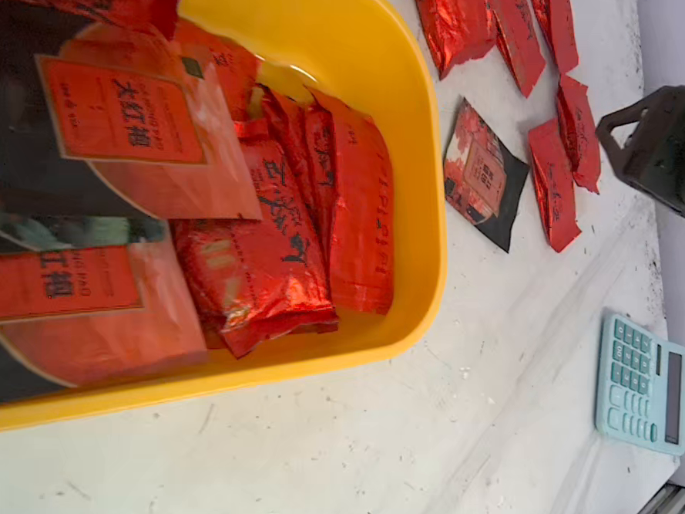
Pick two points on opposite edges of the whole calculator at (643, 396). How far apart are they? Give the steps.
True size ≈ 11.6 cm
Edges: (639, 444), (649, 333)
Size in the image = √((649 - 639)² + (444 - 333)²) = 111 px
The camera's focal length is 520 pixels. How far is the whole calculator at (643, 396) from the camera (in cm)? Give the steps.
Distance from the camera = focal length × true size / size in the image = 520 × 11.6 / 111 = 54.3 cm
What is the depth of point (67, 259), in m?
0.164
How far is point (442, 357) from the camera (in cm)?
36.7
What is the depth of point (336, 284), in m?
0.235
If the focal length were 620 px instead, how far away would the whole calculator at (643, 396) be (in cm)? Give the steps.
Distance from the camera = focal length × true size / size in the image = 620 × 11.6 / 111 = 64.8 cm
